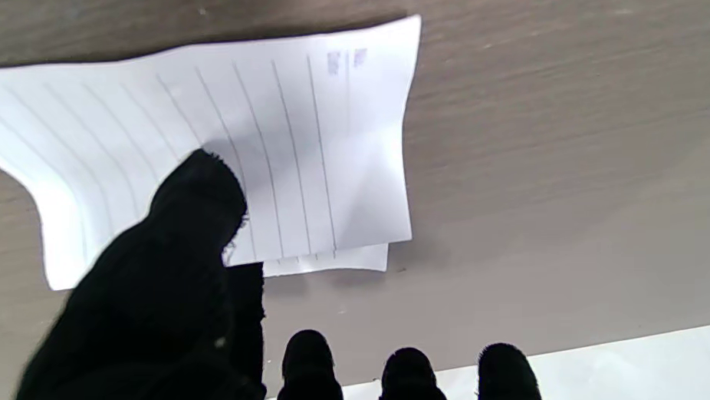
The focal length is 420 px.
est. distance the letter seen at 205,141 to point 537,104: 9.2 cm.
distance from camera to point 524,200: 16.7 cm.
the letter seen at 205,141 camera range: 10.8 cm.
